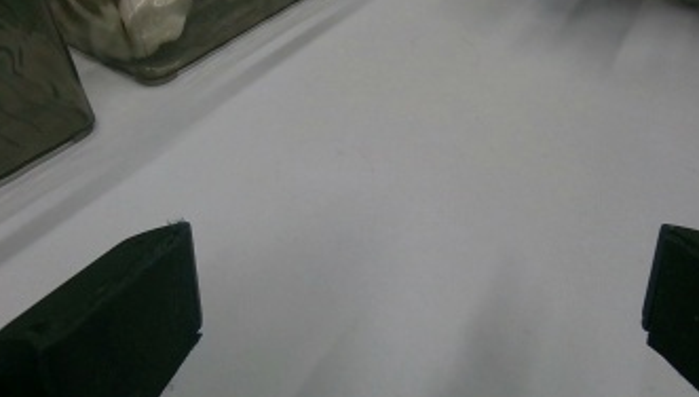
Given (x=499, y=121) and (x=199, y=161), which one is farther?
(x=499, y=121)

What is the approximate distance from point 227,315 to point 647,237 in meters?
0.165

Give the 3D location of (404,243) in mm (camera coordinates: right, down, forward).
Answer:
(21, 17, 170)

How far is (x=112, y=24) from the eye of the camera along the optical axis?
20.0 cm

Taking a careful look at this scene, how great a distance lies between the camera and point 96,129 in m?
0.199

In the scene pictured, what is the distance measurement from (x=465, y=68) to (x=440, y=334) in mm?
161

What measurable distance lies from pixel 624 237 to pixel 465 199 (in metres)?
0.066

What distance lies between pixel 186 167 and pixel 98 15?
0.258ft

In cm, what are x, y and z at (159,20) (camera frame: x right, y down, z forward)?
(-8.1, -7.6, 20.3)

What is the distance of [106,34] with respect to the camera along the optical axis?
0.208m

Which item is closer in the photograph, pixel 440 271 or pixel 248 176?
pixel 440 271

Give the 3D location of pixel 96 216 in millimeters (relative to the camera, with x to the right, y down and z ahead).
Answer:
(-90, 7, 170)

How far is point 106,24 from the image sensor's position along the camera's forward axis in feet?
0.665

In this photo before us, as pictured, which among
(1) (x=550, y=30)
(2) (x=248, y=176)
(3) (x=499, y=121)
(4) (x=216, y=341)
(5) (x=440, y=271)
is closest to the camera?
(4) (x=216, y=341)

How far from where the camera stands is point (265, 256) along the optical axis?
16.2 cm

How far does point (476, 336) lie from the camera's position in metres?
0.146

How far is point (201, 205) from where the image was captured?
0.577 feet

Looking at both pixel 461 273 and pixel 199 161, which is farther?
pixel 199 161

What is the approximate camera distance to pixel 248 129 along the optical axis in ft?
0.675

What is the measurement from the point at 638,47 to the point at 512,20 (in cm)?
8.3

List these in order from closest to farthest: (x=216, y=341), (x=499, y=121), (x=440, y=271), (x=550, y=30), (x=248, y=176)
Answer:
(x=216, y=341), (x=440, y=271), (x=248, y=176), (x=499, y=121), (x=550, y=30)

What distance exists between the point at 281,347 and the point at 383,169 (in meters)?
0.086

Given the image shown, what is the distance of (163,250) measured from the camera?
0.249 feet
